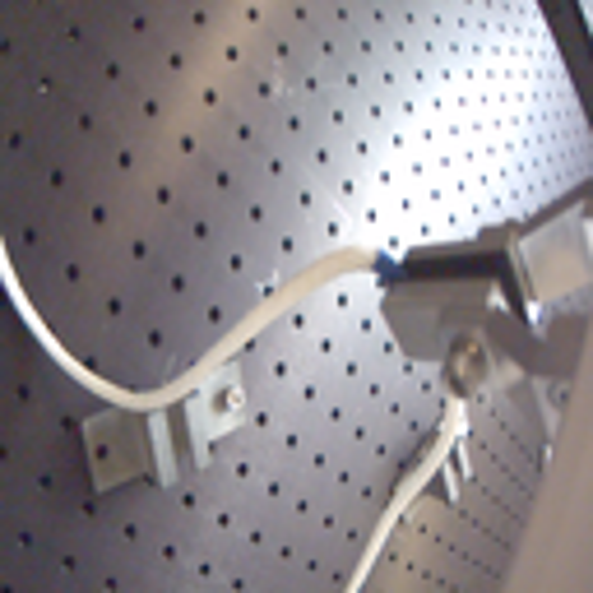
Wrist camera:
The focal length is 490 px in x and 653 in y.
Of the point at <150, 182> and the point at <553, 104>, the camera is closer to the point at <150, 182>.
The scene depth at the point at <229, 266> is 26.6 cm.
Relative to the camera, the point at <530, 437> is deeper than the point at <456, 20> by 9.8 cm.
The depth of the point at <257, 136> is 27.3 cm.
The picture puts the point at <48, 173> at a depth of 20.7 cm.
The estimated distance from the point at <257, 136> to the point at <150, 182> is 6.8 cm.
